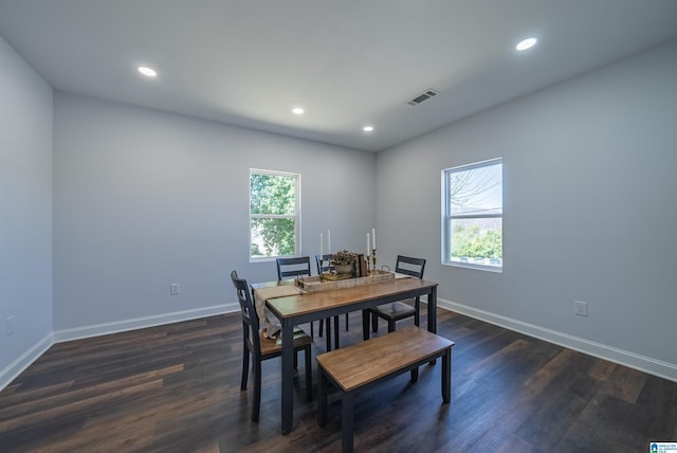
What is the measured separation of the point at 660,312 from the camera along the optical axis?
2092mm

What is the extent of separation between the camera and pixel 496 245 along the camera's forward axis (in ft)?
10.5

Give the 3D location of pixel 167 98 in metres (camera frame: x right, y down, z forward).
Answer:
(-1.94, -1.45, 2.88)

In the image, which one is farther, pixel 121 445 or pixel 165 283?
pixel 165 283

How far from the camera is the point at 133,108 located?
304cm

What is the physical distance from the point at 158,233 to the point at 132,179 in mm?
697

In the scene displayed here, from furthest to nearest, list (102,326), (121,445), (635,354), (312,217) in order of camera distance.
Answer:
(312,217) > (102,326) > (635,354) > (121,445)

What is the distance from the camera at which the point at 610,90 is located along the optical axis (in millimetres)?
2314

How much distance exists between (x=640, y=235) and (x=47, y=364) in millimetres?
5346

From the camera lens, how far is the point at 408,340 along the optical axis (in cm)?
186

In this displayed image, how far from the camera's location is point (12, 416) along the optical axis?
5.43ft

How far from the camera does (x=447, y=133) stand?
3.69 meters

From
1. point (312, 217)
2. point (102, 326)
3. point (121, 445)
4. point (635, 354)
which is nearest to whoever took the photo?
point (121, 445)

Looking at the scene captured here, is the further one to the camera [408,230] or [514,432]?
[408,230]

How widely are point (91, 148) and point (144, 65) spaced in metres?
1.30

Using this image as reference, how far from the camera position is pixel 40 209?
2482 mm

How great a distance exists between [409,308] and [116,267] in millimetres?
3351

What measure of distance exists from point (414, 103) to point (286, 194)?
90.3 inches

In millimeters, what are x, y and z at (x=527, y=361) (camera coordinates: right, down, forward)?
(1723, 1231, 2309)

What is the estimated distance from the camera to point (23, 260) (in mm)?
2244

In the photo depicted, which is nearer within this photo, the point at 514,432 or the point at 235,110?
the point at 514,432

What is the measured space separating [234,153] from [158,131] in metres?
0.91

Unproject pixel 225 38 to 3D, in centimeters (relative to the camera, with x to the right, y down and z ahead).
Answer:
(-88, -147, 198)
